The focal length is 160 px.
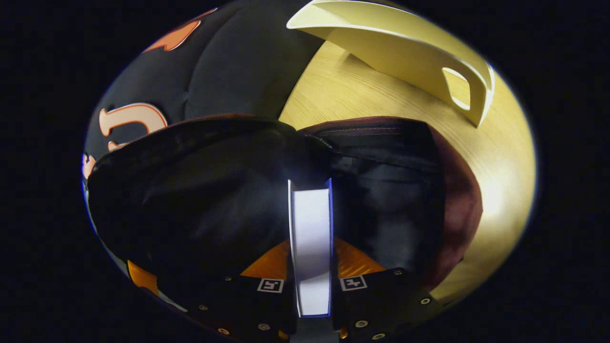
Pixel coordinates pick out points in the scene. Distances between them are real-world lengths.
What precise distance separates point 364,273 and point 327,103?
1.162 ft

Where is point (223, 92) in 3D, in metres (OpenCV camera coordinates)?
(-0.221, -0.250, 0.308)

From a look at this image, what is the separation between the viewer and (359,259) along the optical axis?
0.098 meters

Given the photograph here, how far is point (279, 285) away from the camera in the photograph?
65 mm

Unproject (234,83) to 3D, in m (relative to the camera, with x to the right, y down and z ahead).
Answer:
(-0.192, -0.279, 0.307)

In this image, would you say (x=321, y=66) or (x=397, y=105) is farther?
(x=321, y=66)

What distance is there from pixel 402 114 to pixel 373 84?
9.0 centimetres

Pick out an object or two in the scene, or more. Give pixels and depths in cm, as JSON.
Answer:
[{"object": "book", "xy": [311, 248], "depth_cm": 11.0}]

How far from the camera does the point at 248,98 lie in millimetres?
372

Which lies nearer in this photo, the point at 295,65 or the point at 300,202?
the point at 300,202

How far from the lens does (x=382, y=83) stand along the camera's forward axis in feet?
0.640

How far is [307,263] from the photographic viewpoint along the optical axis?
0.350 feet

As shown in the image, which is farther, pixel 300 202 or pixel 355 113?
pixel 355 113

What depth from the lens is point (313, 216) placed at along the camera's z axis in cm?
11.5

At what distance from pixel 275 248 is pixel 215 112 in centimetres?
39.8

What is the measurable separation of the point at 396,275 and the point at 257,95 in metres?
0.508

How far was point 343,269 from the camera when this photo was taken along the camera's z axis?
8.6 cm

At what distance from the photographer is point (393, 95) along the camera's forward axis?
186 mm
